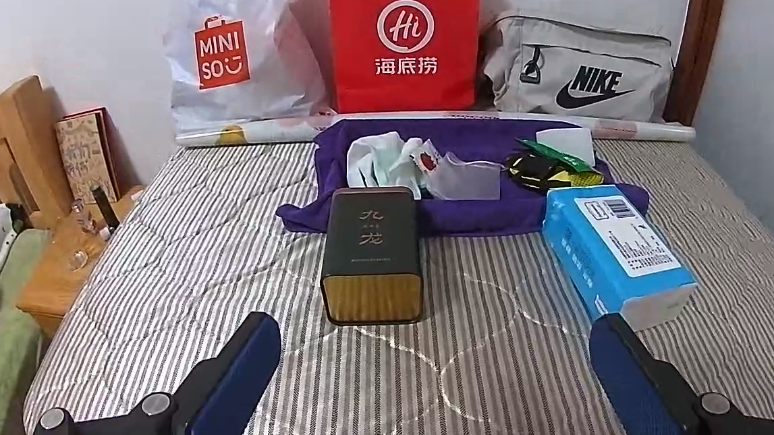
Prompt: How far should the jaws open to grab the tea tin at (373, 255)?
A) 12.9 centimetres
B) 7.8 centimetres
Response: B

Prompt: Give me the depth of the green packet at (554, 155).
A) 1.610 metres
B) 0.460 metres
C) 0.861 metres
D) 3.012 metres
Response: B

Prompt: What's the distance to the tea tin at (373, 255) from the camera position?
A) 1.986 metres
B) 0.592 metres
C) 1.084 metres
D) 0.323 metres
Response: D

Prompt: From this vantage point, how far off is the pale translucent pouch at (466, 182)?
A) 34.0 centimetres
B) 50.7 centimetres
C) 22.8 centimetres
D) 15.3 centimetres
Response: B

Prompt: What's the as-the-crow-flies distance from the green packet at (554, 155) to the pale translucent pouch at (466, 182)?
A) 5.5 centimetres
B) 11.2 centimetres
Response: B

